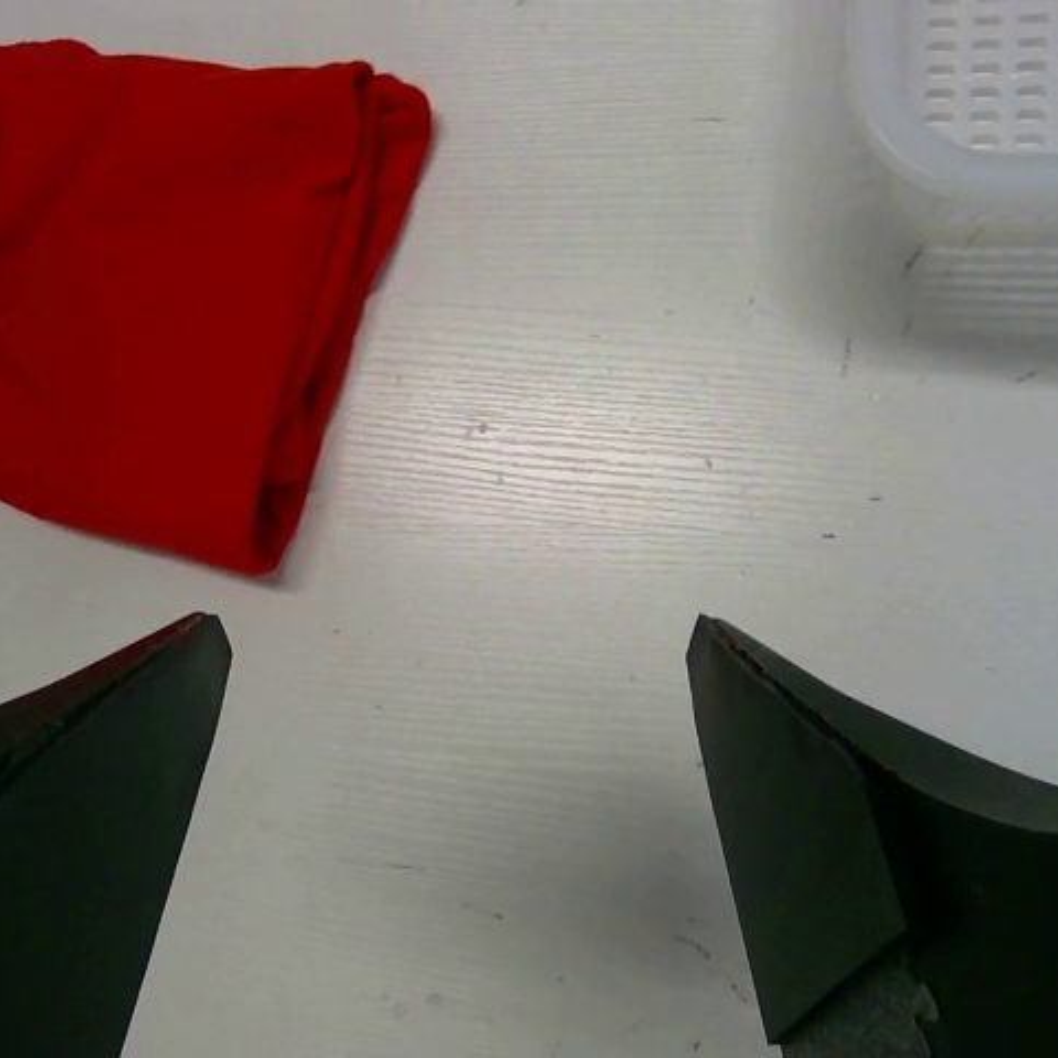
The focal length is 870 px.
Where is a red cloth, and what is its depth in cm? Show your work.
Location: (175, 230)
Endpoints: (9, 501), (157, 57)
Size in pixels = √((157 - 9)² + (501 - 57)²) = 468 px
True size ≈ 20.2 cm
Depth = focal length · true size / size in pixels = 870 · 20.2 / 468 = 37.6 cm
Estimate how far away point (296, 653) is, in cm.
35.7
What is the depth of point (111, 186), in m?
0.375
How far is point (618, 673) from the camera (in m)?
0.333
